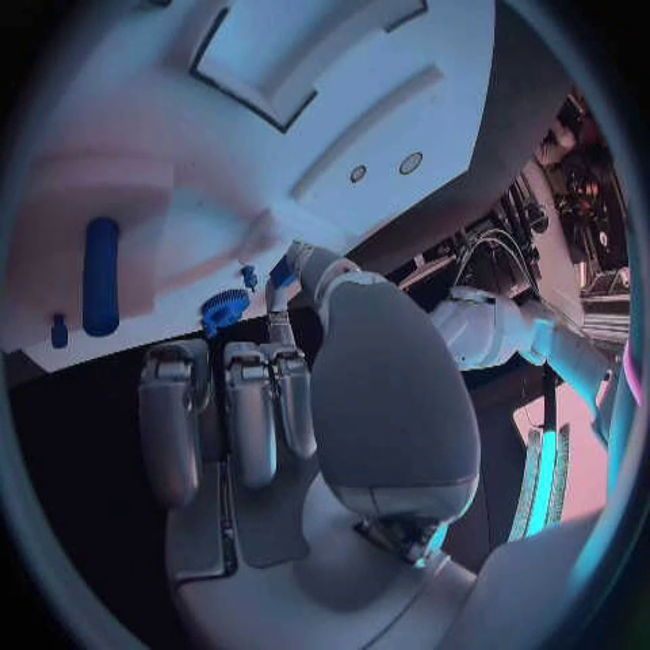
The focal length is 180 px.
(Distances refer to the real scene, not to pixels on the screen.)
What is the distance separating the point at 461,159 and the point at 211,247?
245 millimetres

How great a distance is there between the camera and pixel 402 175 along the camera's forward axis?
0.417 ft

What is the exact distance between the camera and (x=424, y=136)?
8.9cm

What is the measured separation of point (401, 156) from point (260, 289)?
196mm

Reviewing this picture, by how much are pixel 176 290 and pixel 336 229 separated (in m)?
0.159

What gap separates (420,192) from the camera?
171 millimetres

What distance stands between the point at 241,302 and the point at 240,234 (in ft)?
0.312

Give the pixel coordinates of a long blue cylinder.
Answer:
(100, 275)

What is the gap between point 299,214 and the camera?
0.132m

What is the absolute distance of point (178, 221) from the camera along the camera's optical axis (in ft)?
0.265

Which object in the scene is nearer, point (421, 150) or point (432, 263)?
point (421, 150)

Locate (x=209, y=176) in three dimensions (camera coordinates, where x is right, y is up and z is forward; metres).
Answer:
(-0.056, 0.059, 0.071)

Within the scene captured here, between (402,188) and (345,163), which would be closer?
(345,163)

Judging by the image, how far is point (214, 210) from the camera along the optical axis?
0.301 feet

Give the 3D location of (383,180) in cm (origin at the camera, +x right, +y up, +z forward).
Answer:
(5.2, 9.3, 12.6)

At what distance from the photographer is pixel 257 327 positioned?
0.362m

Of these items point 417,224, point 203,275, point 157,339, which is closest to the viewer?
point 203,275

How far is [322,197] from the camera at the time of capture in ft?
0.389
